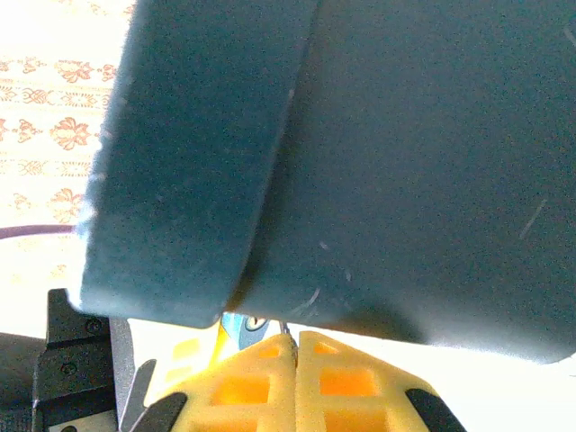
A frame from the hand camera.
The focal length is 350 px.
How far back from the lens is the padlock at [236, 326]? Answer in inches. 4.2
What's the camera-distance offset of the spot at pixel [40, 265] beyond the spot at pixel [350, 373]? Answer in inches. 21.5
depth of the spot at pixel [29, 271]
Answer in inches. 24.0
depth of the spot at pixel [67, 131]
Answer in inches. 26.4
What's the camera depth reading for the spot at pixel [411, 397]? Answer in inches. 2.4
